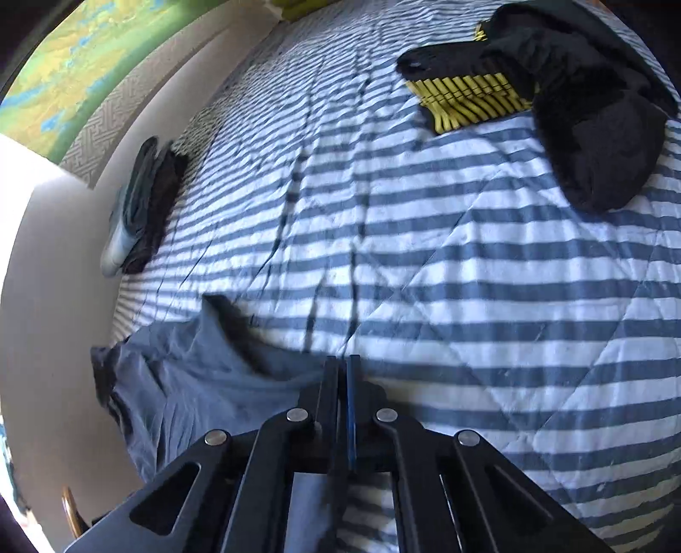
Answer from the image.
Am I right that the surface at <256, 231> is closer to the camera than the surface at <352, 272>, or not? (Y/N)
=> N
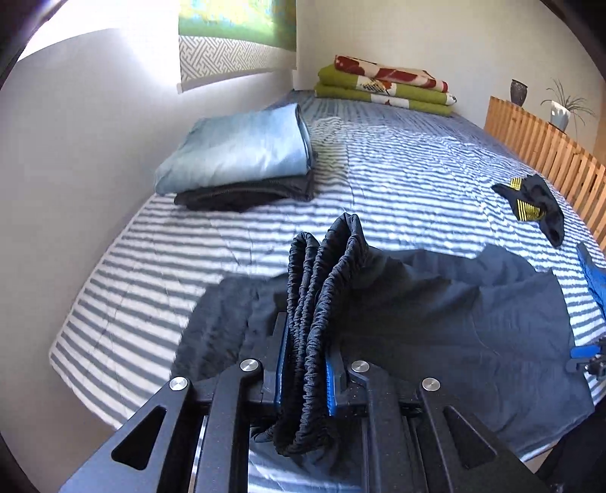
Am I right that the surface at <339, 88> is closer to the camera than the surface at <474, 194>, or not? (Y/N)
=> N
